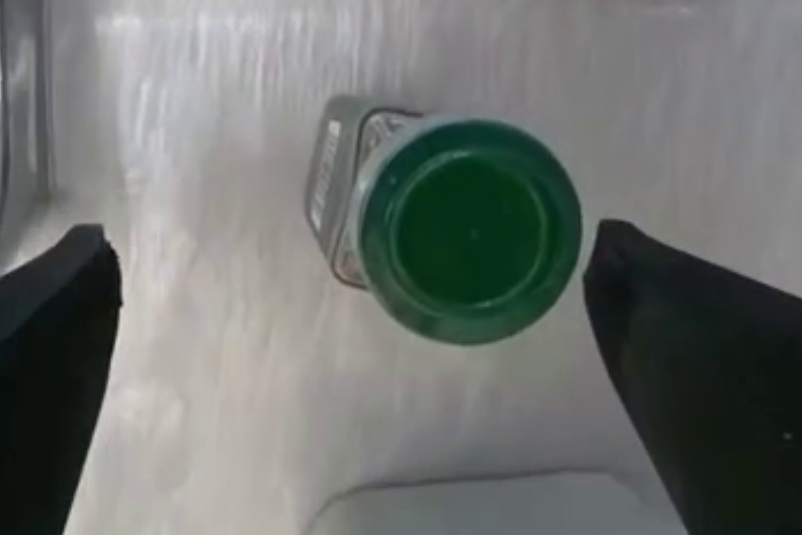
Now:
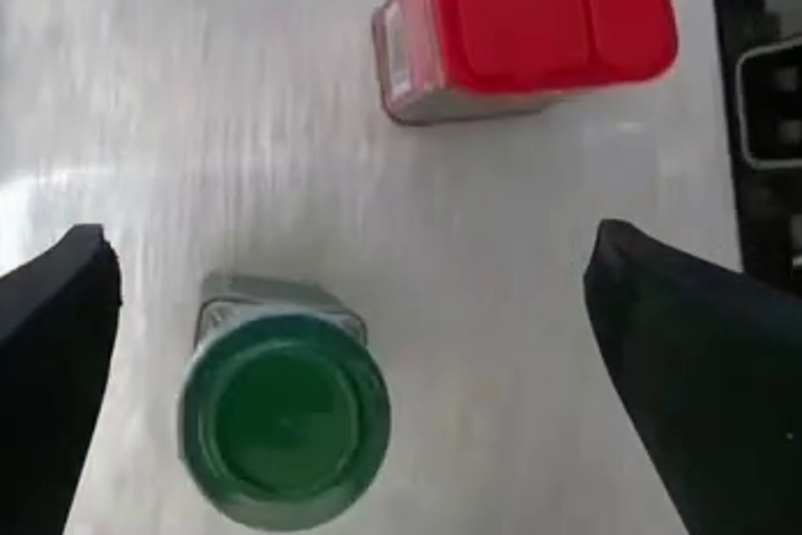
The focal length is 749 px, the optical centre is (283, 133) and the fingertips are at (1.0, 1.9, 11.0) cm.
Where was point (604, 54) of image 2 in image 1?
out of view
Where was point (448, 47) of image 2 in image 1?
out of view
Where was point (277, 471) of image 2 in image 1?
[462, 281]
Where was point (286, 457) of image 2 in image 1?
[474, 270]
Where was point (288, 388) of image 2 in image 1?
[474, 200]
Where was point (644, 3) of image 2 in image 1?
out of view
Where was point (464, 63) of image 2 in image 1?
out of view
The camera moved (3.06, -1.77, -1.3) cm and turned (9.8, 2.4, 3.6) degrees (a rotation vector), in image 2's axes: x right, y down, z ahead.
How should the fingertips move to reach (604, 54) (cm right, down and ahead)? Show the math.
In image 1: out of view, so can't triangulate
Depth ≈ 19.0 cm
Right of the camera = (x - centre x) × depth / focal length = (604 - 283) × 19.0 / 749 = 8.1 cm
Down from the camera = (y - centre y) × depth / focal length = (54 - 133) × 19.0 / 749 = -2.0 cm
Offset = (right, down, depth) - fingertips = (8.1, -2.0, 19.0) - (1.0, 1.9, 11.0) = (7.1, -3.9, 8.0) cm
If I closed now, would that point be between the fingertips? no
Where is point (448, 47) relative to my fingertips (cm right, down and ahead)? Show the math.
In image 1: out of view, so can't triangulate
Depth ≈ 19.3 cm
Right of the camera = (x - centre x) × depth / focal length = (448 - 283) × 19.3 / 749 = 4.3 cm
Down from the camera = (y - centre y) × depth / focal length = (47 - 133) × 19.3 / 749 = -2.2 cm
Offset = (right, down, depth) - fingertips = (4.3, -2.2, 19.3) - (1.0, 1.9, 11.0) = (3.3, -4.1, 8.3) cm
If I closed now, would that point be between the fingertips? no
